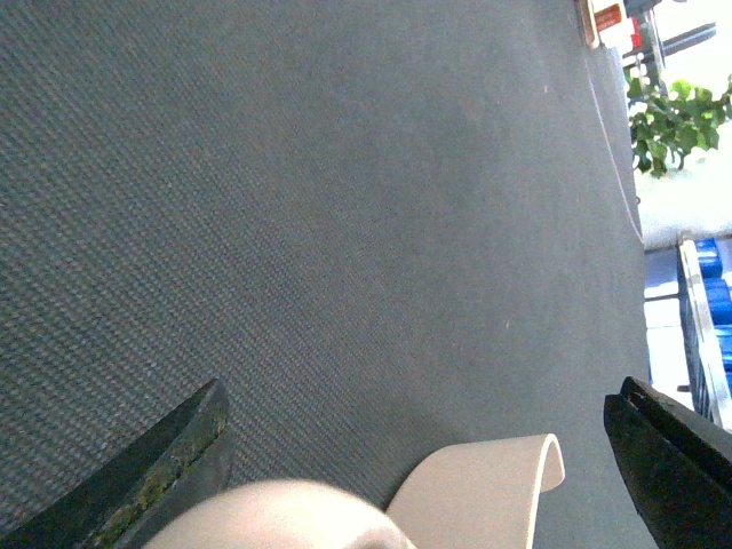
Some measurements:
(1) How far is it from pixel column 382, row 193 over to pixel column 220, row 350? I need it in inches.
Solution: Around 4.7 in.
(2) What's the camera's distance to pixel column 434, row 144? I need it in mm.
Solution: That's 287 mm.
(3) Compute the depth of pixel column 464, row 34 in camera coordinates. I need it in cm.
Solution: Pixel column 464, row 34 sits about 38.9 cm away.
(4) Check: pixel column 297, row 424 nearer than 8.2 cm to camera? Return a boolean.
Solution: false
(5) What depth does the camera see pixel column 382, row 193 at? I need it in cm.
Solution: Looks like 22.5 cm.
